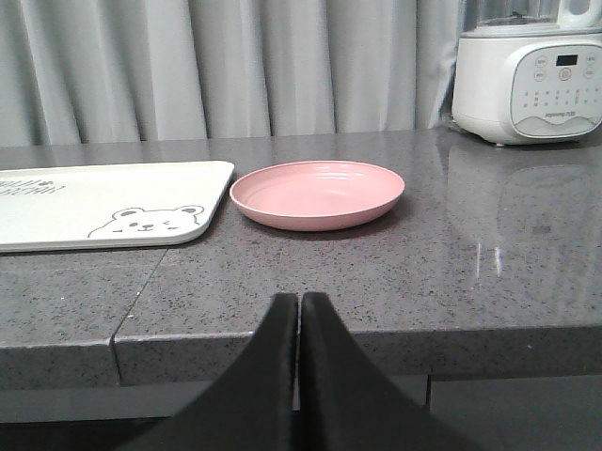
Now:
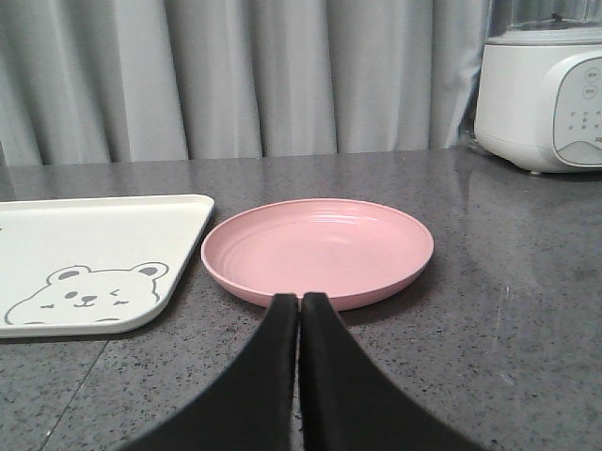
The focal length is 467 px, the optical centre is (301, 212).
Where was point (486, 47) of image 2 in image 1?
[460, 40]
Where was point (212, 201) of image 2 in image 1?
[232, 165]
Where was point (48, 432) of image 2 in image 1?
[138, 293]
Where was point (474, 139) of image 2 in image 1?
[452, 120]
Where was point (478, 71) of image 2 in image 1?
[455, 61]
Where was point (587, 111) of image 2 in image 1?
[538, 91]
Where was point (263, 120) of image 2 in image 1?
[272, 105]
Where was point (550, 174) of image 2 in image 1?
[512, 145]
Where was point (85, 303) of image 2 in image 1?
[145, 229]
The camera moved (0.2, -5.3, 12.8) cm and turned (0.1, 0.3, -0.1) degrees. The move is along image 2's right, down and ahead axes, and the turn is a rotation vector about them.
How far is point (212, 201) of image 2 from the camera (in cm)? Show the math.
Same point in image 1: (232, 165)
Lens distortion: small
Corrected for the turn = (232, 165) rotated by (-0.1, -0.3, 0.1) degrees = (230, 166)
Disparity in y = 166 - 201 = -35 px
Pixels from centre = 166 - 212 = -46 px
Depth = (focal length * move down - pixels from centre * move ahead) / disparity = (467 * (-5.3) - (-46) * 12.8) / (-35) = (-2475.1 - (-588.8)) / (-35) = -1886.3 / (-35) = 53.9 cm
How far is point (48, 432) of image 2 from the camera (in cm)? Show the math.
Same point in image 1: (138, 293)
Lens distortion: small
Corrected for the turn = (138, 293) rotated by (-0.1, -0.3, 0.1) degrees = (135, 294)
Disparity in y = 294 - 432 = -138 px
Pixels from centre = 294 - 212 = 82 px
Depth = (focal length * move down - pixels from centre * move ahead) / disparity = (467 * (-5.3) - 82 * 12.8) / (-138) = (-2475.1 - 1049.6) / (-138) = -3524.7 / (-138) = 25.5 cm
